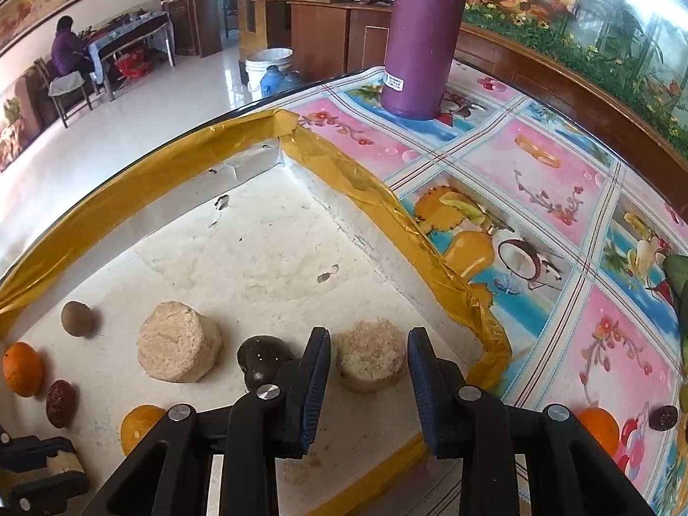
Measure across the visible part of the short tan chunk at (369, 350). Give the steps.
True span ≈ 3.0 cm
Endpoints: (366, 321), (375, 391)
Span in the image = √((375 − 366)² + (391 − 321)²) = 71 px
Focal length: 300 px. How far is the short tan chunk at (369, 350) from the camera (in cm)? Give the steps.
Distance from the camera = focal length × true span ÷ span in the image = 300 × 3.0 ÷ 71 = 12.7 cm
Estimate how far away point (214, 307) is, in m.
0.139
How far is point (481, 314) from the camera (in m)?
0.108
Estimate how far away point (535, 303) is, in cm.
15.9
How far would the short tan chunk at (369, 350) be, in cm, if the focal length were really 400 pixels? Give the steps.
Distance from the camera = focal length × true span ÷ span in the image = 400 × 3.0 ÷ 71 = 16.9 cm
